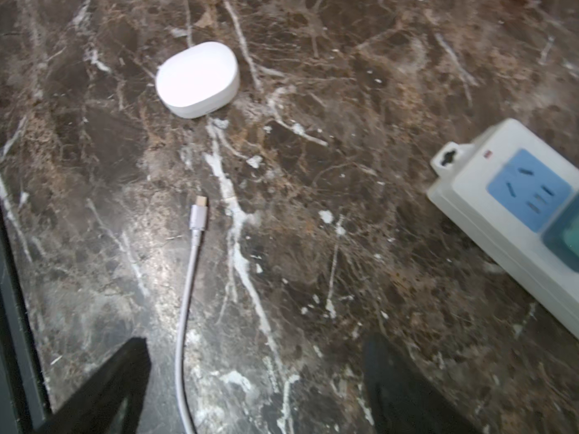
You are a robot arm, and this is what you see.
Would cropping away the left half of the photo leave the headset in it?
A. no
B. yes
A. no
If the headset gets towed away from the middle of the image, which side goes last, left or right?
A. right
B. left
A. right
